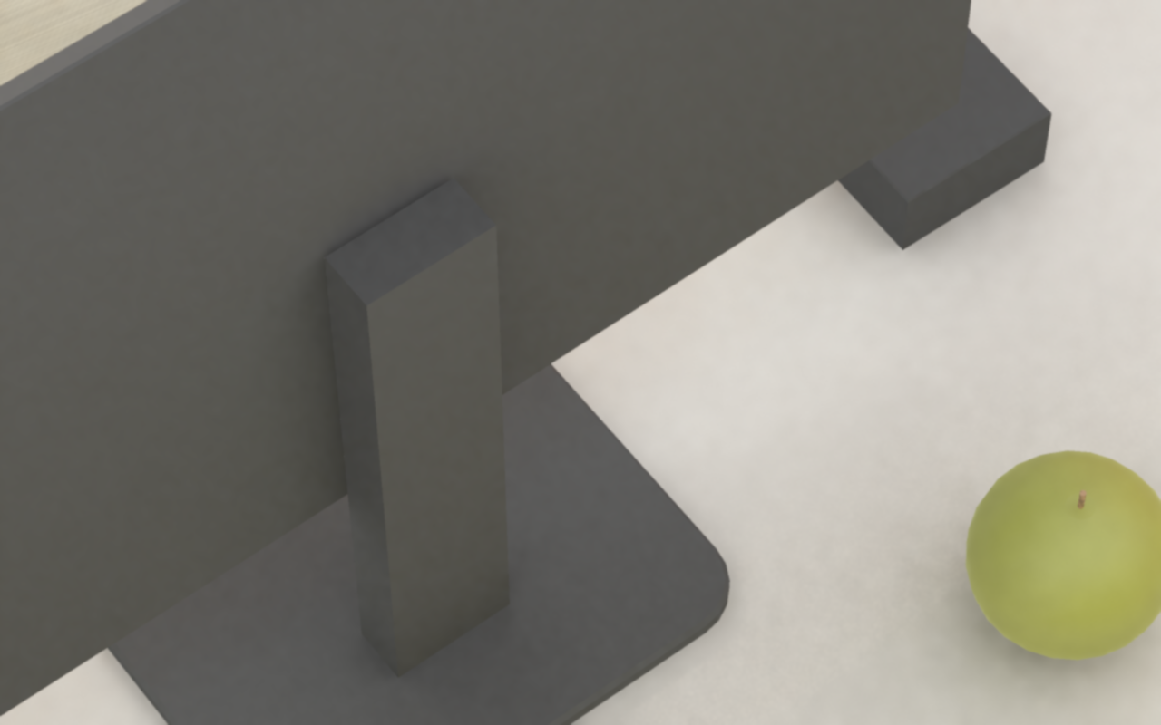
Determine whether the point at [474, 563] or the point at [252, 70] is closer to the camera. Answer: point at [252, 70]
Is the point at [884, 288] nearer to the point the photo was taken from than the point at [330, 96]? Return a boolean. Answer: False
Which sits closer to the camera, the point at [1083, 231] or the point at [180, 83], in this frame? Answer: point at [180, 83]
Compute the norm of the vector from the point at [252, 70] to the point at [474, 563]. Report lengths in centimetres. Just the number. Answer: 35
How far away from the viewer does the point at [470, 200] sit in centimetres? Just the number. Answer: 144
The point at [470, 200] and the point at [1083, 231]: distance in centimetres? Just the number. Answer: 42
